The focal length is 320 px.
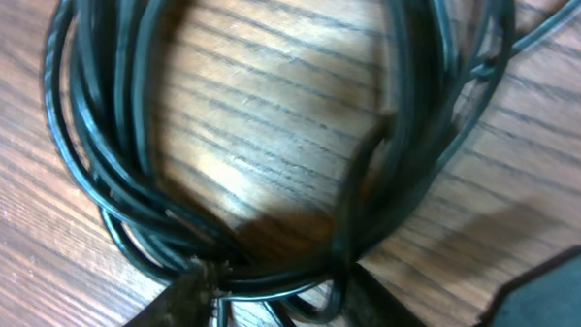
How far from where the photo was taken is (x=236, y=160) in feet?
0.375

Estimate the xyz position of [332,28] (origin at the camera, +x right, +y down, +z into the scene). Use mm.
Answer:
(13, -44, 102)

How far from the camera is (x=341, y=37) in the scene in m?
0.102

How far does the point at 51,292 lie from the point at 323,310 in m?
0.121

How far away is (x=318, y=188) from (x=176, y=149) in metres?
0.055

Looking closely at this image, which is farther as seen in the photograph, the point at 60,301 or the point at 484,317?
the point at 60,301

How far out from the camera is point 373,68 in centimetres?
10.2

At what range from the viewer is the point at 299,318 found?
4.70 inches

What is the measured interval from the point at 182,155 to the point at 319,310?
77 millimetres

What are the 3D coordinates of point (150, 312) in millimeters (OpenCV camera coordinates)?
(-28, 30, 62)

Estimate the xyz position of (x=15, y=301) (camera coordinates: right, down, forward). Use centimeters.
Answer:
(-12.7, 6.4, 14.2)

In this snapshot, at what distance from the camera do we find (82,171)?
0.379 ft

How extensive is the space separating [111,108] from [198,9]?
47mm

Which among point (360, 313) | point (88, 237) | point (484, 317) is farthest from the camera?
point (88, 237)

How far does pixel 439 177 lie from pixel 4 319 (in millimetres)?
201

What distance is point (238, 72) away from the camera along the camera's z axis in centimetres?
10.9

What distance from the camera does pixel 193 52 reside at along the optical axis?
0.362ft

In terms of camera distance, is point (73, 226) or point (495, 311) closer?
point (495, 311)

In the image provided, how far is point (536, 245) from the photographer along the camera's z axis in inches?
4.04

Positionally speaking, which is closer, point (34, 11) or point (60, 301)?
point (34, 11)

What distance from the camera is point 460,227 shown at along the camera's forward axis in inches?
4.16

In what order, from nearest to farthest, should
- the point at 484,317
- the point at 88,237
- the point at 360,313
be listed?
1. the point at 360,313
2. the point at 484,317
3. the point at 88,237

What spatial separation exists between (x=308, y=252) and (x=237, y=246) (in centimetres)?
2.7
